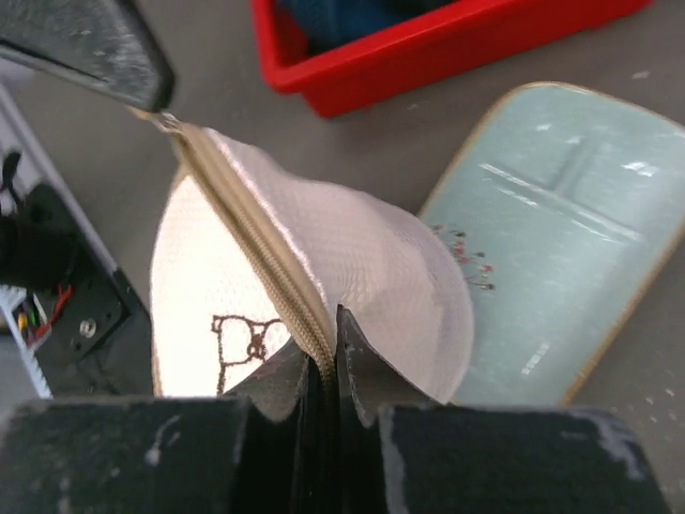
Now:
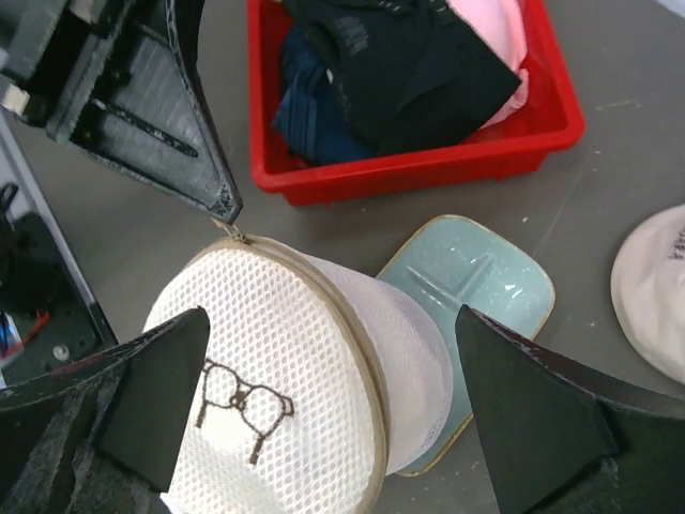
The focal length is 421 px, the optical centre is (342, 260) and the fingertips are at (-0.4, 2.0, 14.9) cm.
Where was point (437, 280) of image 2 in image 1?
[524, 174]
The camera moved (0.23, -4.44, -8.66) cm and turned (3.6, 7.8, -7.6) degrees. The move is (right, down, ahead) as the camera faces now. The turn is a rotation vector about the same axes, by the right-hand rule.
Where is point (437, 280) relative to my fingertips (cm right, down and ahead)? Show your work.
Match in image 1: (524, 174)
Lens distortion: small
Without the rotation = (524, 174) rotated by (-3.6, -7.8, 7.6) degrees = (466, 224)
Disparity in y = 224 − 280 = -56 px
Pixels from centre = 224 − 260 = -36 px
Depth = (focal length × move down − pixels from centre × move ahead) / disparity = (421 × (-4.44) − (-36) × (-8.66)) / (-56) = (-1869.24 − 311.76) / (-56) = -2181 / (-56) = 38.9 cm
Right of the camera = (x − centre x) × depth / focal length = (437 − 342) × 38.9 / 421 = 8.8 cm
Down from the camera = (y − centre y) × depth / focal length = (280 − 260) × 38.9 / 421 = 1.8 cm
From the fingertips = (right, down, depth) − fingertips = (8.8, 1.8, 38.9) − (-0.4, 2.0, 14.9) = (9.2, -0.2, 24.0) cm
Would the fingertips close on that exact spot? no
